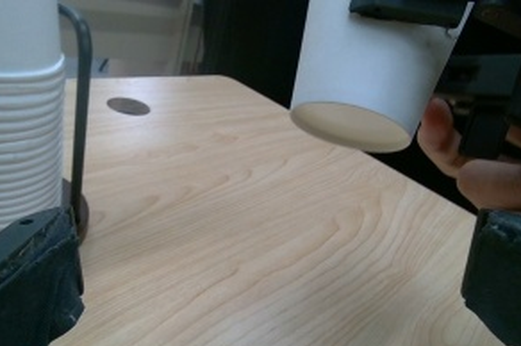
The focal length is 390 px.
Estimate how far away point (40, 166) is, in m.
0.20
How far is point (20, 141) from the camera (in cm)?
18.4
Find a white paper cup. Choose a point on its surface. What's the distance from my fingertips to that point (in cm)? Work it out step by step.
Where the fingertips would meet: pixel (266, 221), depth ≈ 11.2 cm
White paper cup: pixel (372, 59), depth ≈ 14.8 cm
Ahead = object depth − fingertip depth = 14.8 − 11.2 = 3.6 cm
Right of the fingertips ≈ 4.4 cm
Down from the fingertips ≈ -6.1 cm
Straight-line distance = √(ahead² + right² + down²) = √(3.6² + 4.4² + (-6.1)²) = 8.3 cm
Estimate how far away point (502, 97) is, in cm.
18.0
